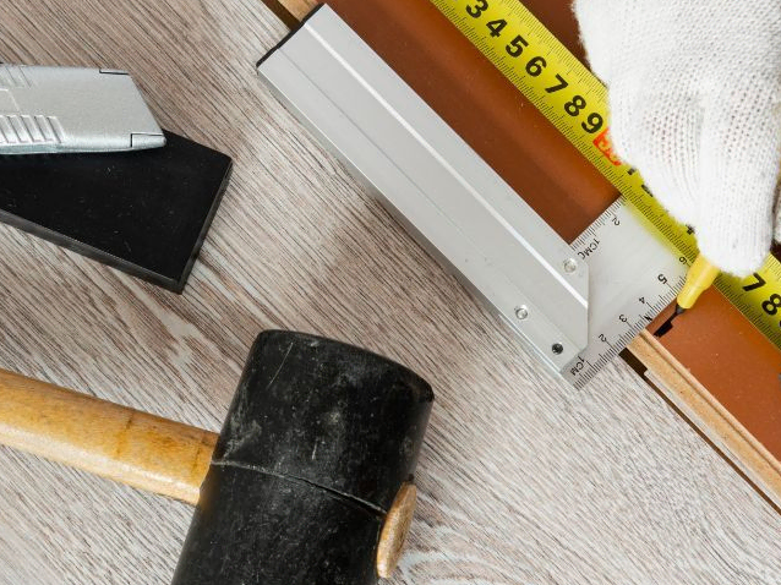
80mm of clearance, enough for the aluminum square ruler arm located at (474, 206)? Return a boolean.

True

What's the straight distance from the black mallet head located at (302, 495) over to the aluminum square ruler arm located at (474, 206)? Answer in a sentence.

A string stretched from the black mallet head located at (302, 495) to the aluminum square ruler arm located at (474, 206) would measure 134mm.

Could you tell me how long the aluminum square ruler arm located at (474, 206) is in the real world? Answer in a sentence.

The longest side of the aluminum square ruler arm located at (474, 206) is approximately 171mm.

